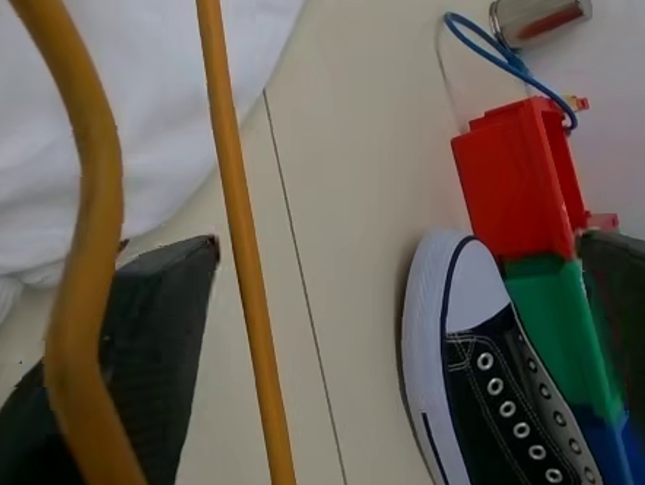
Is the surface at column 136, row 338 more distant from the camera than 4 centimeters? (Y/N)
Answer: Y.
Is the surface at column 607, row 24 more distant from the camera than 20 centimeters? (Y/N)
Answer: Y.
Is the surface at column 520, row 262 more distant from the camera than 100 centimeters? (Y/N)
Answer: N.
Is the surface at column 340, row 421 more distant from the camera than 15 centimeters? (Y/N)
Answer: Y.
